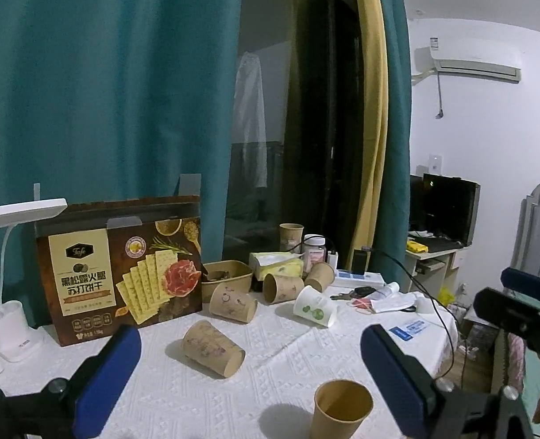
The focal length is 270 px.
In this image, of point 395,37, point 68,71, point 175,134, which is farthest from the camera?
point 395,37

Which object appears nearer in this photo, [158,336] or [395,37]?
[158,336]

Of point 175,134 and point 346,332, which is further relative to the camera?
point 175,134

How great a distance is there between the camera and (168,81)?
0.538 metres

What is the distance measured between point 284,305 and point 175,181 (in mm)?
398

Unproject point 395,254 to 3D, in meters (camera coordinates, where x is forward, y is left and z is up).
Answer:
(1.177, -0.589, -0.151)

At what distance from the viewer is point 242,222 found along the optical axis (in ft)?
5.119

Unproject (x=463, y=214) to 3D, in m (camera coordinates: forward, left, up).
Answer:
(1.539, -1.342, 0.077)

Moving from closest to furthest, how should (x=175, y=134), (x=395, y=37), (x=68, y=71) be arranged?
1. (x=68, y=71)
2. (x=175, y=134)
3. (x=395, y=37)

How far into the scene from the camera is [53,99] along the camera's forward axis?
0.367 metres

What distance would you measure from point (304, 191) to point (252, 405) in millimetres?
1194

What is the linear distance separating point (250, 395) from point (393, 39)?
1587 millimetres

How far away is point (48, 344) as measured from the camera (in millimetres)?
348

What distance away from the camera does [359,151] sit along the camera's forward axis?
1.209 meters

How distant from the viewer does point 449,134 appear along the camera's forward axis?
1799mm

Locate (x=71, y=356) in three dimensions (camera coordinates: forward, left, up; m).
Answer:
(0.341, 0.352, -0.234)

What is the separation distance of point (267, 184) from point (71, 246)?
1.311 m

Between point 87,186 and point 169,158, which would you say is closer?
point 87,186

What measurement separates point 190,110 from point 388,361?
0.619 meters

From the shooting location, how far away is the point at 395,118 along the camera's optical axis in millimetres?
1124

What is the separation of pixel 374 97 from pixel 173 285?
3.618 ft

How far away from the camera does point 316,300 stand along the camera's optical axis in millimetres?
545

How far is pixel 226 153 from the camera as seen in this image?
2.114 feet
